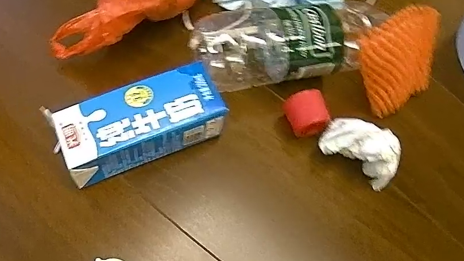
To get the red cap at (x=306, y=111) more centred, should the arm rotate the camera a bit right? yes
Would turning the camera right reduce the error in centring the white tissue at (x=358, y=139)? yes
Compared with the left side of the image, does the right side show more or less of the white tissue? more
